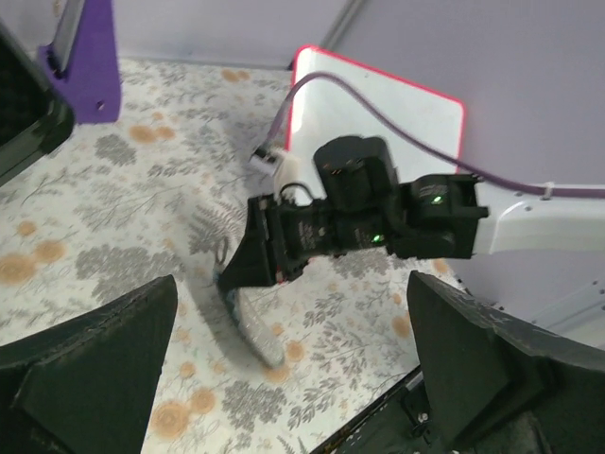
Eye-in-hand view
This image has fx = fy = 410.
The extra depth of point column 235, row 168 over point column 326, row 153 is 32.5 centimetres.
Comparing point column 385, row 340 and point column 495, row 324, the smaller distance from the camera belongs to point column 495, row 324.
Of point column 422, row 108 and point column 76, row 363, the one nearer the lens is point column 76, row 363.
Looking through the camera, point column 555, row 148 is about 75.7 centimetres away.
